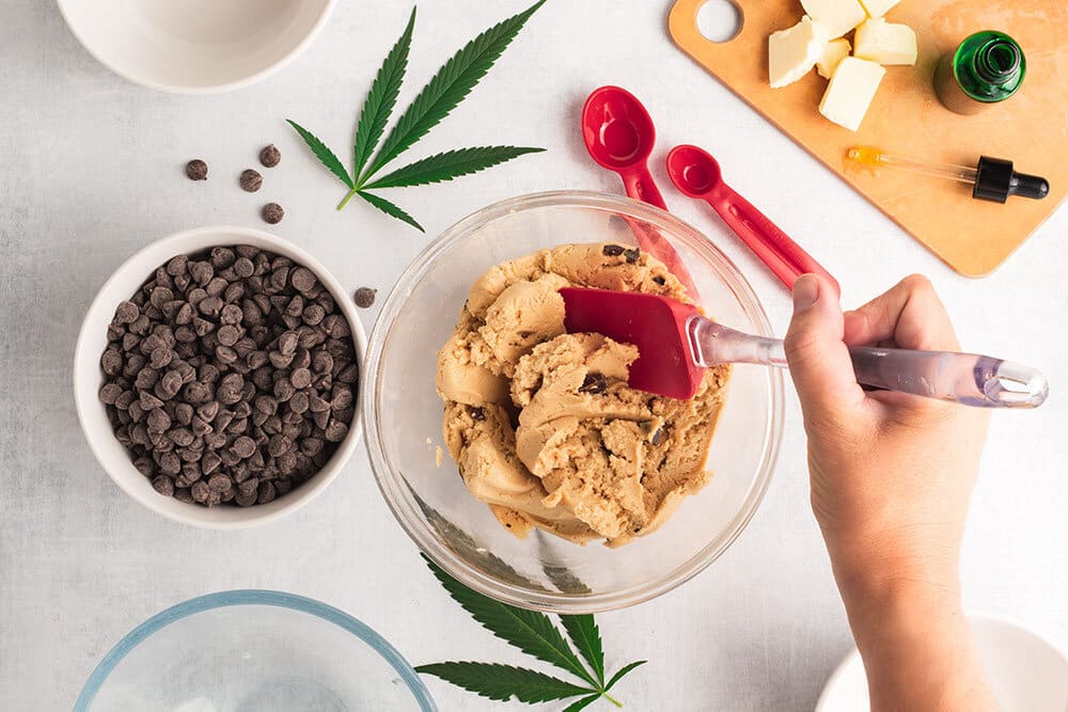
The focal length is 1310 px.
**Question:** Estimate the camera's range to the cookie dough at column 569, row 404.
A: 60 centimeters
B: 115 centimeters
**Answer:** A: 60 centimeters

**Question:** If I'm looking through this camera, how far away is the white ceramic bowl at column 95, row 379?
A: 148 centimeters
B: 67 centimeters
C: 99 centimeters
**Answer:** B: 67 centimeters

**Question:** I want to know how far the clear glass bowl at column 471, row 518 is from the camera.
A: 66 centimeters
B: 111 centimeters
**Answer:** A: 66 centimeters

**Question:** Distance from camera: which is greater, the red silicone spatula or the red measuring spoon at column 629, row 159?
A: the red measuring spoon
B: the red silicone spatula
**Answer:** A: the red measuring spoon

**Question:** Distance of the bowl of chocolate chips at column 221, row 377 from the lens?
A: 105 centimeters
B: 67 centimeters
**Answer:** B: 67 centimeters

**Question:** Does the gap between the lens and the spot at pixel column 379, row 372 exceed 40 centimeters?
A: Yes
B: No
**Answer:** A: Yes

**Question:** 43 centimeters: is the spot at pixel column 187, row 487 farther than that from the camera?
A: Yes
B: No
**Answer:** A: Yes

